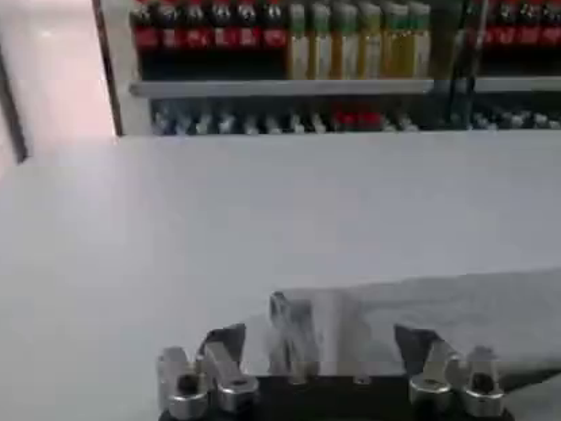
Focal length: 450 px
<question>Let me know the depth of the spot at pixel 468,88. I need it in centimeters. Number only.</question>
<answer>122.8</answer>
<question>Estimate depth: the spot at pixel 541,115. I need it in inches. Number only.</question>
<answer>57.0</answer>
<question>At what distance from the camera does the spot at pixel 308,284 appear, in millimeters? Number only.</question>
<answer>309</answer>
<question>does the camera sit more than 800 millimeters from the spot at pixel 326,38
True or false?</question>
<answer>True</answer>
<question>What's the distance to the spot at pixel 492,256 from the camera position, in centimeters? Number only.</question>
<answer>33.9</answer>
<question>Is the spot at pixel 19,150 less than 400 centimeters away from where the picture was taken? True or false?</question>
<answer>True</answer>
